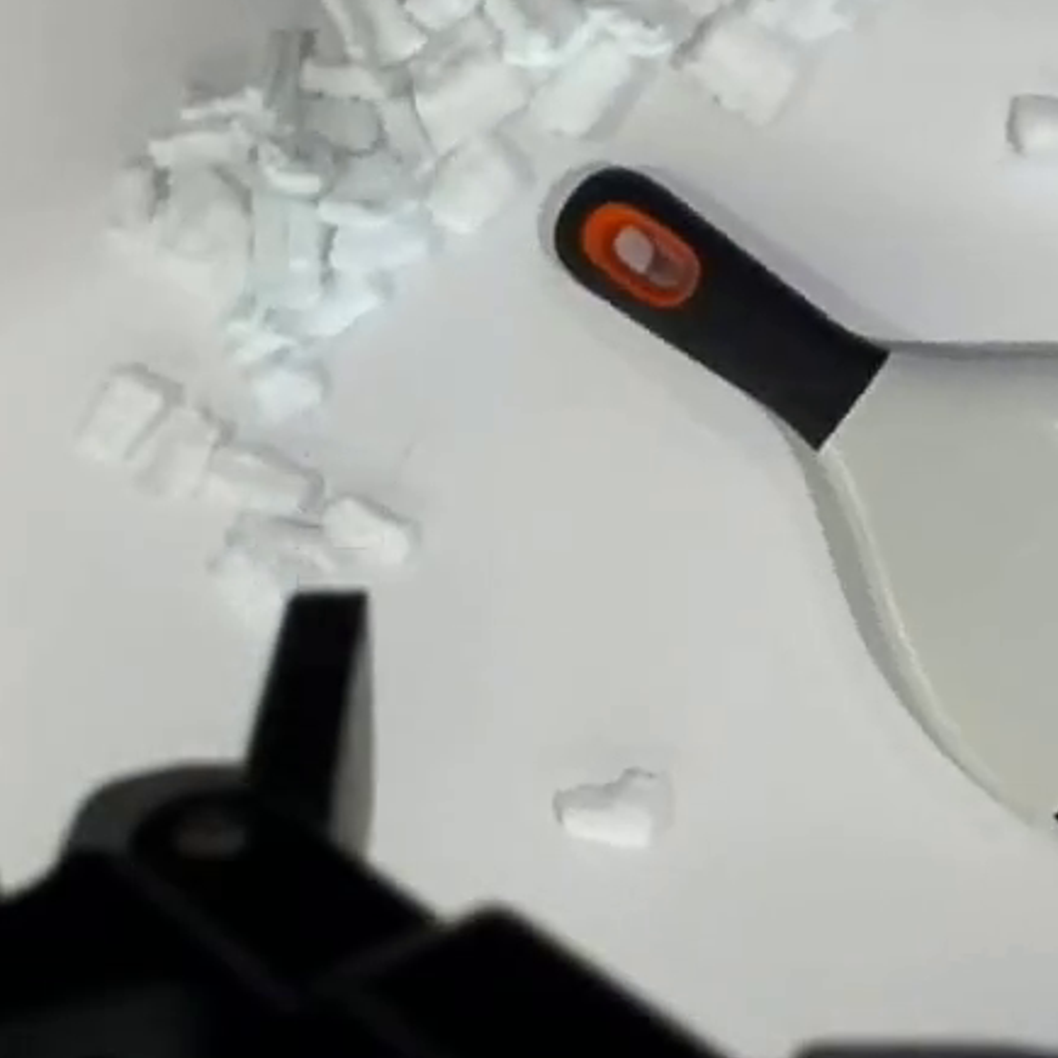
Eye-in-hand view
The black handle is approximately 0.03 m in width.
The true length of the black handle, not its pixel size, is 0.10 m.
